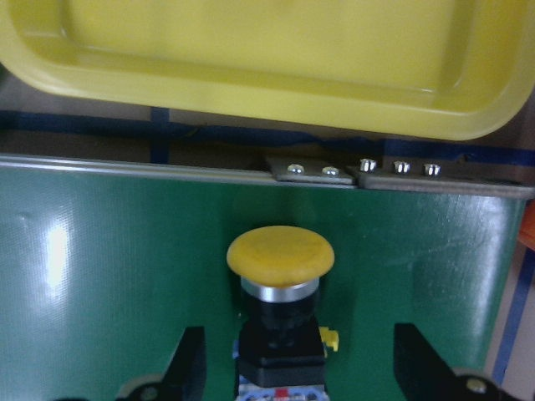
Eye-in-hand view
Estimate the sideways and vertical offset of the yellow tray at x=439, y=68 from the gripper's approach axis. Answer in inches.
right: 3 in / up: 5 in
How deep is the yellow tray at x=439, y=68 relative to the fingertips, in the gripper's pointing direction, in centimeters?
~7 cm
